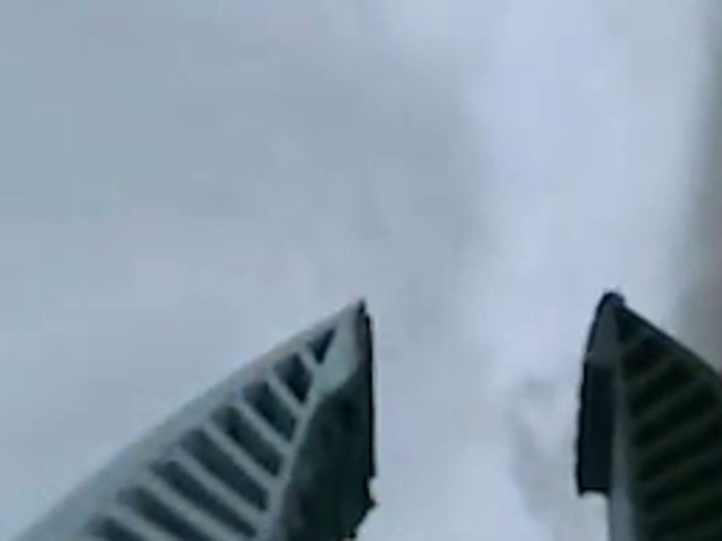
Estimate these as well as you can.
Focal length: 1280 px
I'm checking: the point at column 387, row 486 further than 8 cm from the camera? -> Yes.
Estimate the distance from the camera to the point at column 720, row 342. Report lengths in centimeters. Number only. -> 13.7
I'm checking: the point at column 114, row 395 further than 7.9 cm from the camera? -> Yes.
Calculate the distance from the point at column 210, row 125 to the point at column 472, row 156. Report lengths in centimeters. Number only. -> 2.7
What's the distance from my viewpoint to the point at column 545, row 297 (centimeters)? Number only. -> 13.6
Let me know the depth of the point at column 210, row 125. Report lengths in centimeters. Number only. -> 13.0
